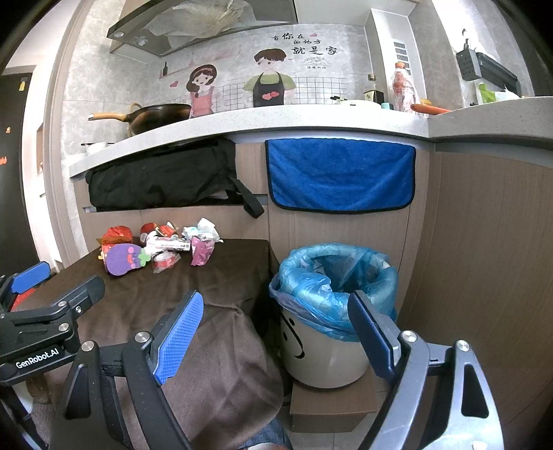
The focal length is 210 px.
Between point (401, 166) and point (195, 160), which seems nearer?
point (401, 166)

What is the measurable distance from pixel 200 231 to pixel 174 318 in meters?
0.461

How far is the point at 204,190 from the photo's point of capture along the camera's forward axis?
0.536 m

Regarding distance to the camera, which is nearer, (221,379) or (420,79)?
(221,379)

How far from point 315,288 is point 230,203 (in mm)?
331

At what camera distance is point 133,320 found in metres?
0.265

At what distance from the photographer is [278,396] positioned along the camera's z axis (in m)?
0.254

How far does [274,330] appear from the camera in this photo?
0.473m

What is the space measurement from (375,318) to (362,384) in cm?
48.4

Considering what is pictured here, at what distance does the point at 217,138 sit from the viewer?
1.601ft

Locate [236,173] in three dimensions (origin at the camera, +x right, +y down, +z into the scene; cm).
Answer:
(-9.4, -15.2, 50.7)

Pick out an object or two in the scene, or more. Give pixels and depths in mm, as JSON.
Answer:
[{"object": "small wooden block", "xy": [331, 405], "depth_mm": 358}, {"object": "blue liner", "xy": [331, 294], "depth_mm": 314}]

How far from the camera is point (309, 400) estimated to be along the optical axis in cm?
37.7

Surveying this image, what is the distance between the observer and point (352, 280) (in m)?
0.466

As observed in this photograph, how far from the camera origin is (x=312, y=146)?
44.6cm

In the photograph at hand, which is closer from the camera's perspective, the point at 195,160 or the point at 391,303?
the point at 391,303

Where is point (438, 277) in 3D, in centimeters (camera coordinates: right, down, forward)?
(37.2, 9.6, 37.3)

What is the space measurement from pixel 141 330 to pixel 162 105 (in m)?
0.849
